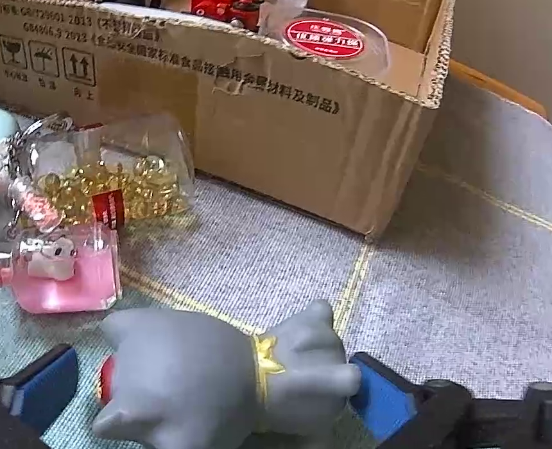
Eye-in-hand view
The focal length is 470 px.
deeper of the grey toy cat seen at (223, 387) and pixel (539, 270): Pixel (539, 270).
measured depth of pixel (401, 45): 38.9cm.
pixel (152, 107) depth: 21.6cm.
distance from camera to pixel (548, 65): 91.2cm.
